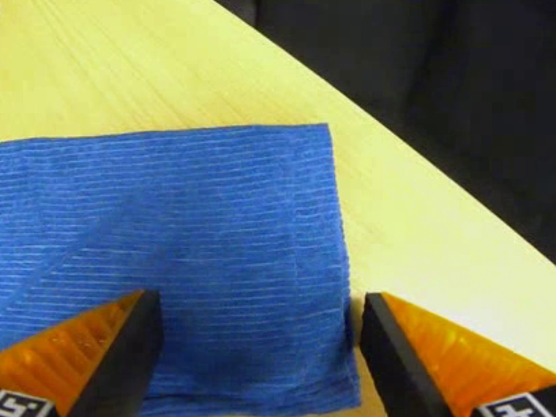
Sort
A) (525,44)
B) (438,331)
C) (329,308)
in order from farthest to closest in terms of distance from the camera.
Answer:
(525,44) > (329,308) > (438,331)

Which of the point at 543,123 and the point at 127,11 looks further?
the point at 543,123

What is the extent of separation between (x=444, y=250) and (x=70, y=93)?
0.18 metres

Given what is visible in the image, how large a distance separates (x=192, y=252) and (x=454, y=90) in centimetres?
52.6

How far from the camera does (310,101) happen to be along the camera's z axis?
7.41 inches

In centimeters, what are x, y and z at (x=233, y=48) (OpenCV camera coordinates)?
(-2.1, -8.8, 20.0)

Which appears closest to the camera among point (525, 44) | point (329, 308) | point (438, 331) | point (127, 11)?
point (438, 331)

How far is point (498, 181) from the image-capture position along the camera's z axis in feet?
2.04

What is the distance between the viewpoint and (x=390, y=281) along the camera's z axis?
15.6 cm

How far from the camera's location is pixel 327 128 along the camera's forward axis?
0.18 m

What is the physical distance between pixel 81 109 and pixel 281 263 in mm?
119

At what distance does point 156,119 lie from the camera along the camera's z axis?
180 millimetres

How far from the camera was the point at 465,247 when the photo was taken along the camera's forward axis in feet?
0.53

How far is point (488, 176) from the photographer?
0.63 m

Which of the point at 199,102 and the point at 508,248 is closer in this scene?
the point at 508,248

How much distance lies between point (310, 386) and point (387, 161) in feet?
0.35

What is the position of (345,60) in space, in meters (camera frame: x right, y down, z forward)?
(0.107, -0.254, 0.628)

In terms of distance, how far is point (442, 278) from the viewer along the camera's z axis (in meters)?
0.16

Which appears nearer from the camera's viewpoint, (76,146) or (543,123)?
(76,146)

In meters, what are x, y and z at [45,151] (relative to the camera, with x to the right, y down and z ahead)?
(-0.103, -0.025, 0.172)

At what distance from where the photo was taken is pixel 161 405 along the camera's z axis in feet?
0.44

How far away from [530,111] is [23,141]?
0.56 meters

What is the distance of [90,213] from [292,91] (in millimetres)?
106
